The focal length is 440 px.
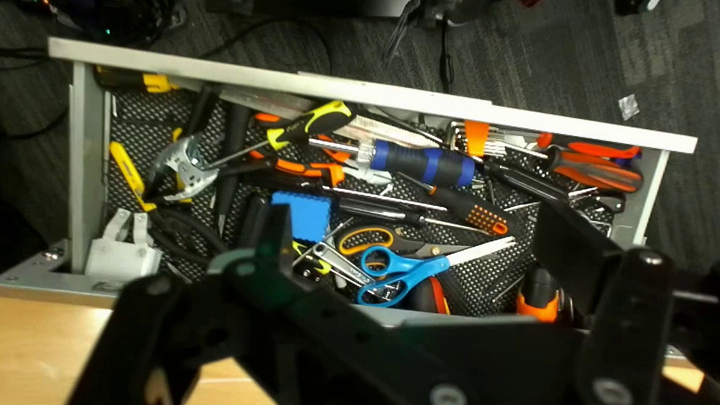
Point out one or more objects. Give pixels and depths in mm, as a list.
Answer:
- blue block [306, 216]: 517 mm

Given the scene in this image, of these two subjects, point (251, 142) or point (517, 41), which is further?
point (517, 41)

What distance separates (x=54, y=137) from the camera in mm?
1238

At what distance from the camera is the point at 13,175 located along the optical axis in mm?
1254

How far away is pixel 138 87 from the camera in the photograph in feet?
1.55

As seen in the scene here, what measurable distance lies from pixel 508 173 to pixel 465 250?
11.0 centimetres

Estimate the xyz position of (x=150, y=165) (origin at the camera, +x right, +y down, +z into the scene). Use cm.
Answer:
(-24.8, -4.4, 52.1)

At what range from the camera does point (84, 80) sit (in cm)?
44.1

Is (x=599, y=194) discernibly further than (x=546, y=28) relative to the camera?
No

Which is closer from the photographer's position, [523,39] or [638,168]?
[638,168]

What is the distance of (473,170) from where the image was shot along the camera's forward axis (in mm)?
536

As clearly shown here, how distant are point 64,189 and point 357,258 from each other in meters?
1.11

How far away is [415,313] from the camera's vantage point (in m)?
0.54

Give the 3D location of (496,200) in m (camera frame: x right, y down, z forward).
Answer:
(0.173, -0.002, 0.564)

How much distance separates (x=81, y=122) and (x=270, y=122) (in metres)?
0.19

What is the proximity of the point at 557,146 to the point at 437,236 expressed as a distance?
0.18m

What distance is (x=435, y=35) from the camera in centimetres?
125.6

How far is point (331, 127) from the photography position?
0.50 m
